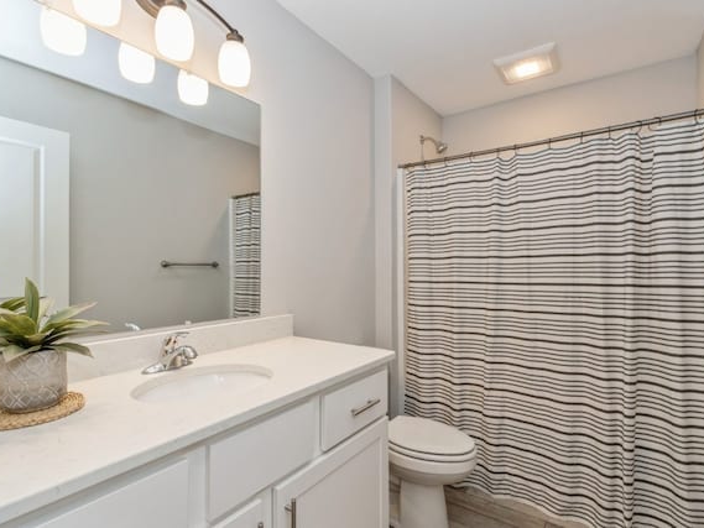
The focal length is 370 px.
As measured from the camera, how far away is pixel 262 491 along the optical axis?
885mm

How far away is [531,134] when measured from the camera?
255cm

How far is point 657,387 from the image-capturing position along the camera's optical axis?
1.55 m

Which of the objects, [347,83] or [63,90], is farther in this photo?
[347,83]

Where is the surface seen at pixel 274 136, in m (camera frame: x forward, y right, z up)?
(1.62, -0.34, 0.56)

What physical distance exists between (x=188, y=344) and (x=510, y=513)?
1705 mm

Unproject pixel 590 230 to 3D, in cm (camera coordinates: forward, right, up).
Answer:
(170, 107, 15)

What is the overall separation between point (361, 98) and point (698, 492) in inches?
93.4

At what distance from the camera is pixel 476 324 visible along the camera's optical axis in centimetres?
200

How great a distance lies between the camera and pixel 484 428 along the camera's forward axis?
1973 mm

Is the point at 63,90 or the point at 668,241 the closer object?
the point at 63,90

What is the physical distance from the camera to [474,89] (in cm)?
247

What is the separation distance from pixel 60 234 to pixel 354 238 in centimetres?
137

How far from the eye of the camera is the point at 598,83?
233cm

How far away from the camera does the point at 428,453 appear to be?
1546 millimetres

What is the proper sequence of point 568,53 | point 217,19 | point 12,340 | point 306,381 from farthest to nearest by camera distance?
point 568,53, point 217,19, point 306,381, point 12,340

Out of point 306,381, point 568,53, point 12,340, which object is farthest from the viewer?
point 568,53

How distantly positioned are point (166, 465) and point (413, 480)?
1207 mm

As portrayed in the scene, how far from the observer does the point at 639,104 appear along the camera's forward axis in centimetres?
222

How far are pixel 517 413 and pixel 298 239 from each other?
1392 millimetres

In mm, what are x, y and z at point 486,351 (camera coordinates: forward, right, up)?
(1957, 703, -458)

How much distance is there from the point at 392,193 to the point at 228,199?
1.09m
